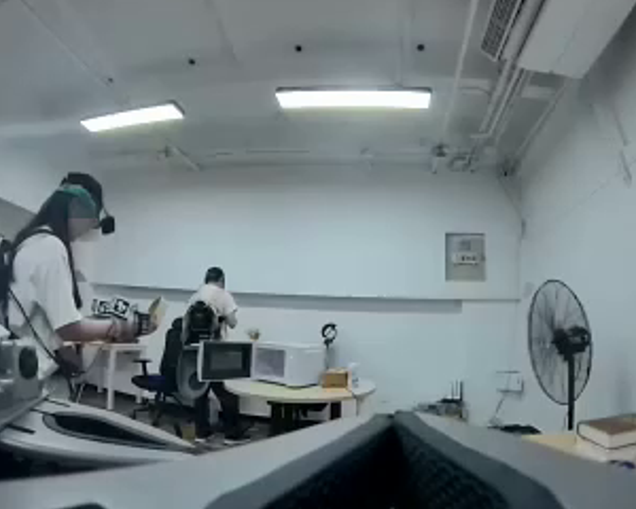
Operator: Depth estimate for the surface at 393,278, please. (Unit: centimetres)
Robot: About 329 cm.
Operator: the camera and the surface at 293,60 less than 400 cm apart?
Robot: Yes.
Operator: Which is closer: the surface at 399,126, the surface at 244,153?
Robot: The surface at 399,126.
Operator: How far into the scene is the surface at 427,259, counting from the camera? (Unit: centimetres)
Robot: About 325 cm.
Operator: Depth of the surface at 505,20 from the viewer? (Unit: centimetres)
Robot: About 142 cm.
Operator: What's the straight distance from the surface at 376,302 over to the surface at 427,259? (Unit: centimetres)
Robot: About 71 cm.
Operator: Distance of the surface at 293,60 relative to the surface at 393,278? (Unit: centimetres)
Robot: About 232 cm.
Operator: Can you tell how far the surface at 376,302 is from the camera? (Unit: centimetres)
Robot: About 332 cm.
